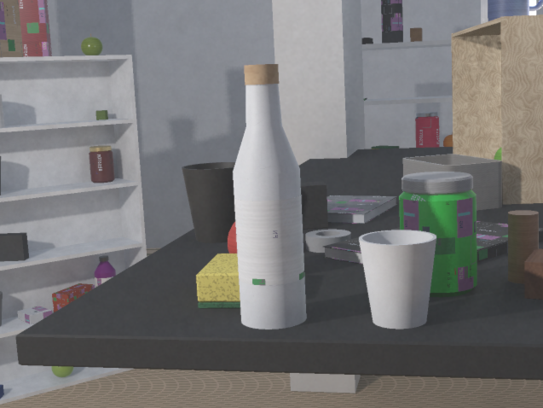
As the crow flies, the surface at 141,236 to the cylinder at pixel 521,241 is 1895 millimetres.
Between the cup at pixel 210,200 and the bottle at pixel 268,211, the distance is 406 millimetres.
The distance from the camera to the cylinder at pixel 521,241 is 813 millimetres.
